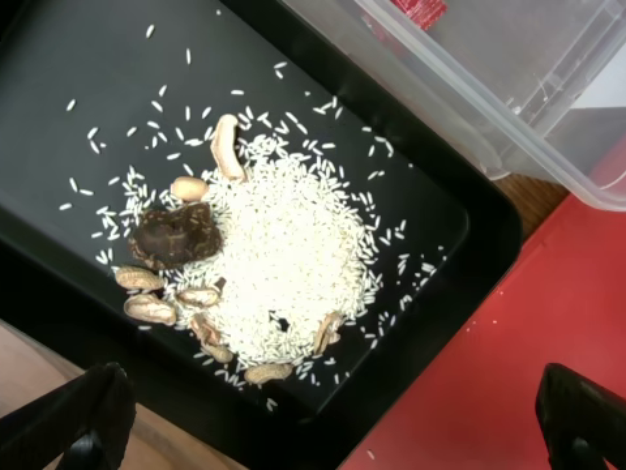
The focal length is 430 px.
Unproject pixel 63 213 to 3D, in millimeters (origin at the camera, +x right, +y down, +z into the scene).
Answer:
(-129, -11, 225)

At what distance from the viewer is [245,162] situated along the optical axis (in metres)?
0.223

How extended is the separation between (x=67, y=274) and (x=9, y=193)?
0.162 feet

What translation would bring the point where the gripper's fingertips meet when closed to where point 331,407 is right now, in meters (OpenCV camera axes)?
(0.007, 0.069, 0.156)

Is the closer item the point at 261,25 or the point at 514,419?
the point at 261,25

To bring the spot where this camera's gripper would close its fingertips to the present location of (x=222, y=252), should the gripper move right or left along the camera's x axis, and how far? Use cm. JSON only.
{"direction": "left", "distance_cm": 5.2}

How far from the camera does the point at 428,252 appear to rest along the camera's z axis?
23.8 cm

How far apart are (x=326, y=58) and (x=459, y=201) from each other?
10.5cm

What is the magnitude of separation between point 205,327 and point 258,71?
138 millimetres

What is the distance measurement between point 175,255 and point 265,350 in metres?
0.078

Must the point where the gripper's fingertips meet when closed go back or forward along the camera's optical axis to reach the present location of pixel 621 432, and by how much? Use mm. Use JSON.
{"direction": "back", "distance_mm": 30}

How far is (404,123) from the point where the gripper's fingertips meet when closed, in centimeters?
13.8

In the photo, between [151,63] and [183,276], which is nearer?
[151,63]

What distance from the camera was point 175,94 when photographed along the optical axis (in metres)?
0.215

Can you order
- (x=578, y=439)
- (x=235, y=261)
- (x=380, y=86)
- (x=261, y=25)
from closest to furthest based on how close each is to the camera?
(x=578, y=439), (x=380, y=86), (x=261, y=25), (x=235, y=261)

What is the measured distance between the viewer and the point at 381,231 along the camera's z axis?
9.20 inches

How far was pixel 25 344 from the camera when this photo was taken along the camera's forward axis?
24.3 centimetres

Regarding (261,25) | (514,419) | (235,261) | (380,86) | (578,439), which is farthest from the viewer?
(514,419)

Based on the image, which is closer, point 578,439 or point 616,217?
point 578,439

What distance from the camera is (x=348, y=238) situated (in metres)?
0.232

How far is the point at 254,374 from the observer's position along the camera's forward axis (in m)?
0.246

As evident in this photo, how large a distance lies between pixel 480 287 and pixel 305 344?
102 mm

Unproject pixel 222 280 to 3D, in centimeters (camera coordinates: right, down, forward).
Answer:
(-4.9, 2.4, 23.3)

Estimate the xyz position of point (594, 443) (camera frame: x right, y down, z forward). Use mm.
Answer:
(51, 37, 73)

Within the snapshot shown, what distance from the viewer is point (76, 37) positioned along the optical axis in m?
0.209

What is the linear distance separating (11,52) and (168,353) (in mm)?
170

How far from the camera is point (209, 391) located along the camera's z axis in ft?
0.791
